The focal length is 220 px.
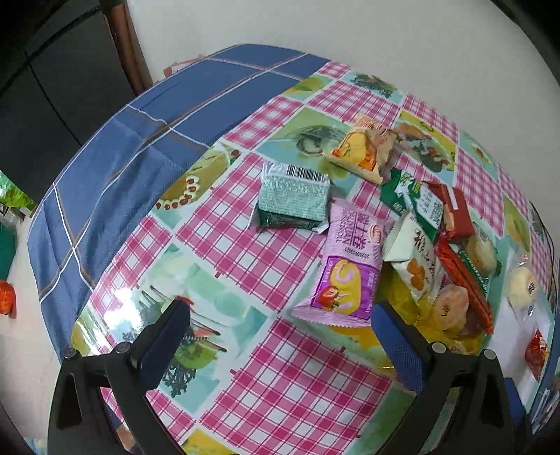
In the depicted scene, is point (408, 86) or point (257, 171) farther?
point (408, 86)

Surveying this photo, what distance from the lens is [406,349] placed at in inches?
2.67

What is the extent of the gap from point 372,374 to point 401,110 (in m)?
0.383

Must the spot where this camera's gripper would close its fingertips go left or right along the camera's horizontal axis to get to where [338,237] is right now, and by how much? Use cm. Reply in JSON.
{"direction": "right", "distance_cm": 4.5}

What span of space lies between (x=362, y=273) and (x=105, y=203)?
0.948 ft

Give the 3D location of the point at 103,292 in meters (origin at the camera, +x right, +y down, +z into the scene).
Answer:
(-0.186, 0.054, 0.166)

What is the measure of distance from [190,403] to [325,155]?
0.276 metres

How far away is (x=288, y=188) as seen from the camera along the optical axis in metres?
0.180

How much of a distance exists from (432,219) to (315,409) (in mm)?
207

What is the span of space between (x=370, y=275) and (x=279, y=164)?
123mm

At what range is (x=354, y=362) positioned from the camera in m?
0.153

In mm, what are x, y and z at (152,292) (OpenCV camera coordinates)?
(-117, 48, 170)

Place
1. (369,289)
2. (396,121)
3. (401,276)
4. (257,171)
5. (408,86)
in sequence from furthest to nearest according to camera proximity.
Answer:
(408,86) > (396,121) > (257,171) > (401,276) > (369,289)

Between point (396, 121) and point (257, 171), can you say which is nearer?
point (257, 171)

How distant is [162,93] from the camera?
0.296 metres

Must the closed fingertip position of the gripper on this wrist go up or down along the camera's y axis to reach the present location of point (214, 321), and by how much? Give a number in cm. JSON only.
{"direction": "down", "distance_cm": 3.2}

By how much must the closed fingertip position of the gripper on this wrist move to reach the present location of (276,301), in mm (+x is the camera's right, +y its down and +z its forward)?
(-2, 15, 42)

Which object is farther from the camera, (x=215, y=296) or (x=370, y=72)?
(x=370, y=72)

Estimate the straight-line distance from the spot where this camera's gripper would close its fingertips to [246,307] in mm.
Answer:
51

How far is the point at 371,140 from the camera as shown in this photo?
20.5 centimetres

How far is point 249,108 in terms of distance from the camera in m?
0.265

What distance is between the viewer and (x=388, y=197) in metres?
0.199

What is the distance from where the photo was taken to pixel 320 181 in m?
0.184

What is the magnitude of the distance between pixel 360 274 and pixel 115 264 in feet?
0.764

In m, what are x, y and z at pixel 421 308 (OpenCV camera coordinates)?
(0.130, 0.062, 0.159)

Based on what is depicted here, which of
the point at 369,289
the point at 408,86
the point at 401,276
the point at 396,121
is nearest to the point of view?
the point at 369,289

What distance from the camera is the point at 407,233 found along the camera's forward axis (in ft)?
0.531
